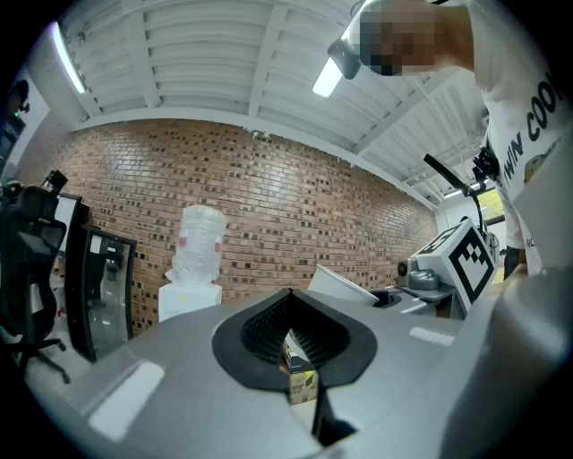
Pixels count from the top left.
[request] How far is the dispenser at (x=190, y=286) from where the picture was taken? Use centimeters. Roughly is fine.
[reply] 58 cm
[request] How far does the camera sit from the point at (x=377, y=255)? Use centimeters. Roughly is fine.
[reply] 149 cm
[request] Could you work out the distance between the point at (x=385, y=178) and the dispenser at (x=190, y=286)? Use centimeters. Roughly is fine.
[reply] 283 cm
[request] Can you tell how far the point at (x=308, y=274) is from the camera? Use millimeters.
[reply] 1158 mm
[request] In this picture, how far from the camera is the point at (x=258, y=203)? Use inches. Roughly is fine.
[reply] 45 in
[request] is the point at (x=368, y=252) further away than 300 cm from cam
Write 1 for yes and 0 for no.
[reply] 0
